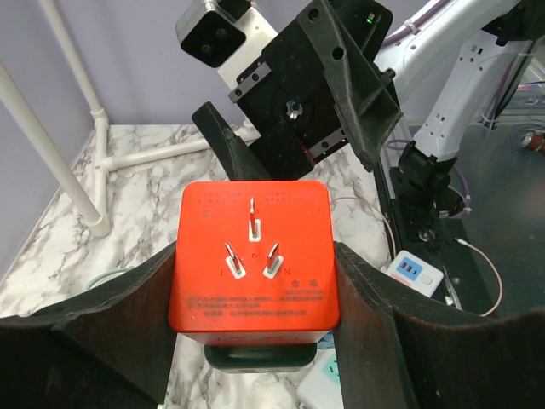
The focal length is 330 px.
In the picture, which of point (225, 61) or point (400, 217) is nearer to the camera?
point (225, 61)

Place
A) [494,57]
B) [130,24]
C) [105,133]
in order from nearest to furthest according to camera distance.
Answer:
1. [494,57]
2. [130,24]
3. [105,133]

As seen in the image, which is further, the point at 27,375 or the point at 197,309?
the point at 197,309

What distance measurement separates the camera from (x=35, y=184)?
695 millimetres

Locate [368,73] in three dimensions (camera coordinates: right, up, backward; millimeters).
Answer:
(66, 95, -234)

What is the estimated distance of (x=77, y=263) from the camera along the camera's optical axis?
621mm

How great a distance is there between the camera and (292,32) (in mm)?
242

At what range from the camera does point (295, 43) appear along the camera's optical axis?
246mm

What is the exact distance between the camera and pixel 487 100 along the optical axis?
0.813m

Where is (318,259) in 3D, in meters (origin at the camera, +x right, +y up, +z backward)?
(0.016, -0.019, -0.122)

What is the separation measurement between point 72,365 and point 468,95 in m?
0.568

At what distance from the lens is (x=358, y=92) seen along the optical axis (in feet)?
0.772

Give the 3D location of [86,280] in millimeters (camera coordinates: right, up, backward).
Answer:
(-341, -130, -598)

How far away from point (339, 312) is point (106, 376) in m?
0.073

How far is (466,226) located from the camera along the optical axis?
2.135 ft

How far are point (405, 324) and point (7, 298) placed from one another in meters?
0.728

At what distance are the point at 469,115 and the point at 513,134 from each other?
0.423 meters

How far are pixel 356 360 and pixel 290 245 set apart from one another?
44 millimetres

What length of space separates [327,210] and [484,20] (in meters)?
0.395

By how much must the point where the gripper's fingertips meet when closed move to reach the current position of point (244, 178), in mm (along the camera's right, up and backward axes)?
(-16, 41, -103)

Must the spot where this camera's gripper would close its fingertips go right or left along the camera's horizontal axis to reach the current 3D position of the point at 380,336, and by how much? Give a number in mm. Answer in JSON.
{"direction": "right", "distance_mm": 31}

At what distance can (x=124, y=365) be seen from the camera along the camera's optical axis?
84mm

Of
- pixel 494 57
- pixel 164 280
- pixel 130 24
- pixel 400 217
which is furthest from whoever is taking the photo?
pixel 130 24

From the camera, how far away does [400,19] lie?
0.685m

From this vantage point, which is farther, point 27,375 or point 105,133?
point 105,133

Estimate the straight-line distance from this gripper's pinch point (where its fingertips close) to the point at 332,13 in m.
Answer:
0.174

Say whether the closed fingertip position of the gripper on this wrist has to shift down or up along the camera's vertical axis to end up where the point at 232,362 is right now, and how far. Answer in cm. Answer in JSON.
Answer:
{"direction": "down", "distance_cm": 5.4}
